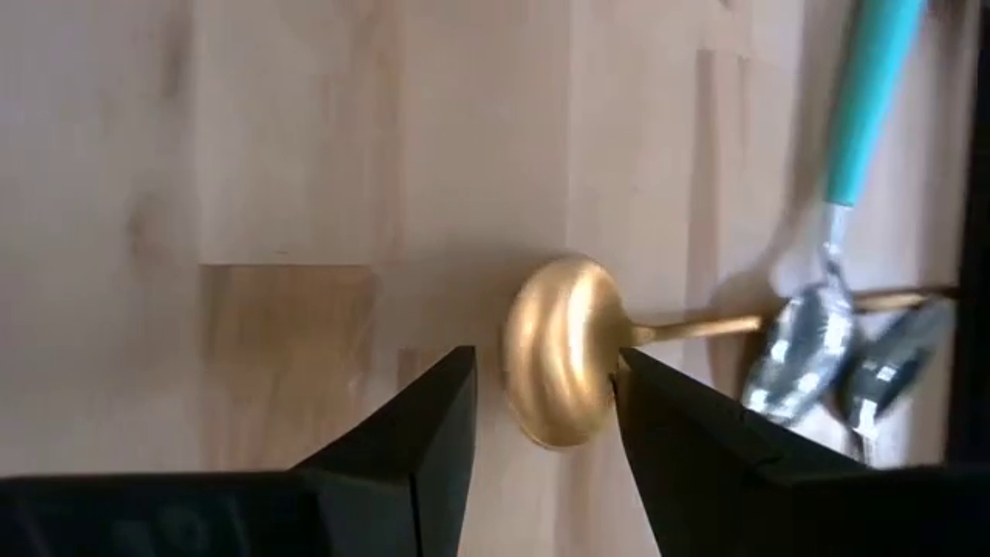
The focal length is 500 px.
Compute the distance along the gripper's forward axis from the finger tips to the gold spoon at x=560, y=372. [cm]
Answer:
1 centimetre
